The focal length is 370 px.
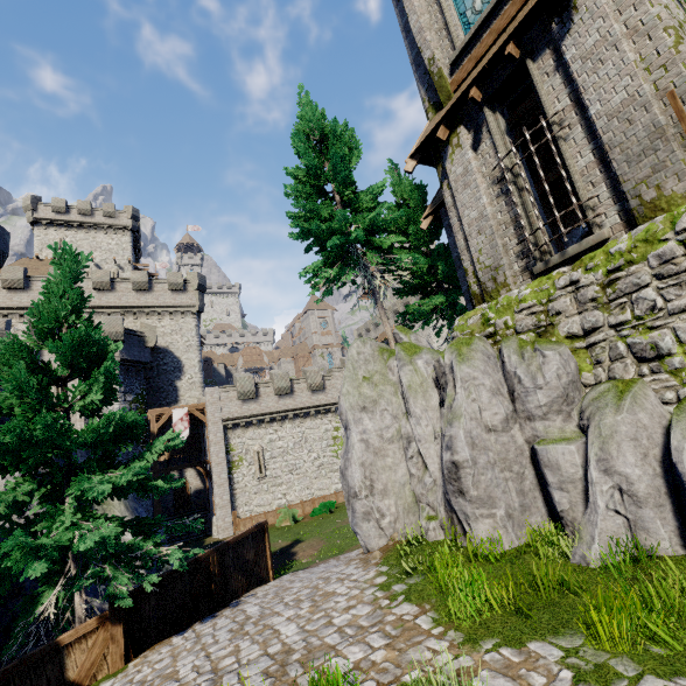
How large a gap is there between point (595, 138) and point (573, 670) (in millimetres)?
9040

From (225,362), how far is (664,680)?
78.1 meters

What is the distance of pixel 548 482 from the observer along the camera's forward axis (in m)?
6.49

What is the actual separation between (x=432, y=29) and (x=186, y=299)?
31.6 meters

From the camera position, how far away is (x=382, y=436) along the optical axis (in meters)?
10.7

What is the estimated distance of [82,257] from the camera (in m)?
10.8

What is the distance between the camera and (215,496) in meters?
27.6

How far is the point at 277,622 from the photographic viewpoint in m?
6.76

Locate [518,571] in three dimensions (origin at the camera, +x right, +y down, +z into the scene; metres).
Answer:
(2.73, 3.54, 5.81)

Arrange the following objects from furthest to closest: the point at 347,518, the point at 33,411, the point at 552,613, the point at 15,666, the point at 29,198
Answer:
the point at 29,198 > the point at 347,518 > the point at 33,411 > the point at 15,666 > the point at 552,613

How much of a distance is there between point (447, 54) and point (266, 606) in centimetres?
1559

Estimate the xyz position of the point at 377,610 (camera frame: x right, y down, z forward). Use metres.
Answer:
(0.53, 4.07, 5.76)

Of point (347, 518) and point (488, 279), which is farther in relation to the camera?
point (347, 518)

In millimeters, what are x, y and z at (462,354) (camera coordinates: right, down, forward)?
(2792, 253, 8625)

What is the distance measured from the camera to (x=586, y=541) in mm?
5516

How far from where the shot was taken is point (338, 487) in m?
32.1

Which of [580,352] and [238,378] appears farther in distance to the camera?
[238,378]

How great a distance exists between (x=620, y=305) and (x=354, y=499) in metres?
7.40

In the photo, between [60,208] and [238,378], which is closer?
[238,378]

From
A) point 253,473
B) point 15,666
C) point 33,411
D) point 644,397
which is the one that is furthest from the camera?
point 253,473

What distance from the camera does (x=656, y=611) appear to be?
3.73 meters

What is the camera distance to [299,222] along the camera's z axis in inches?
594

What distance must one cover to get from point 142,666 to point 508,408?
8621mm
